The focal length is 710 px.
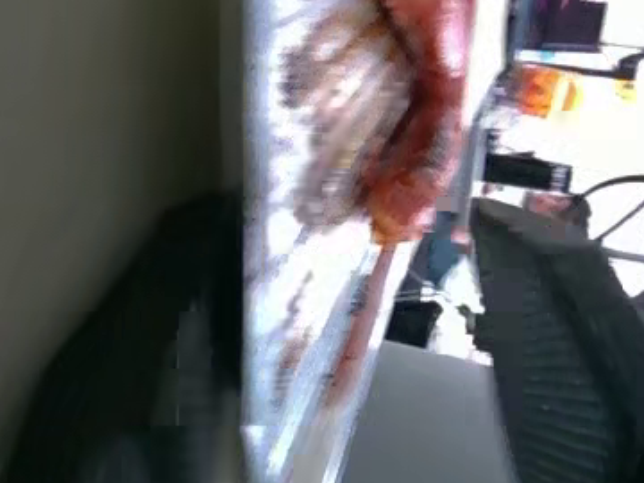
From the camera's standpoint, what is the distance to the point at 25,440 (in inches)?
2.48

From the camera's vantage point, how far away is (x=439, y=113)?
144 mm

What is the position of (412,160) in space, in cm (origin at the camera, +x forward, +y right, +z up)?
(14.0, 1.8, 1.6)

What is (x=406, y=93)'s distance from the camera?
0.485ft

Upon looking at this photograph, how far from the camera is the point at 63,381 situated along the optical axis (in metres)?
0.066

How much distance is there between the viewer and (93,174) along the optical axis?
2.68 inches

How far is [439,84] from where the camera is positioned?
143mm

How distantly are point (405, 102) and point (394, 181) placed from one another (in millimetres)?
21

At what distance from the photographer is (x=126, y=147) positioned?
0.072 metres

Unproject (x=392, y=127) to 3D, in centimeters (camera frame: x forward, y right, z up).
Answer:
(14.2, 1.4, 2.3)

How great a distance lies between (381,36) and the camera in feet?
0.420

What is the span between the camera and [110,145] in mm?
70

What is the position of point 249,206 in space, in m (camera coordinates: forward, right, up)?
(0.075, -0.008, 0.004)
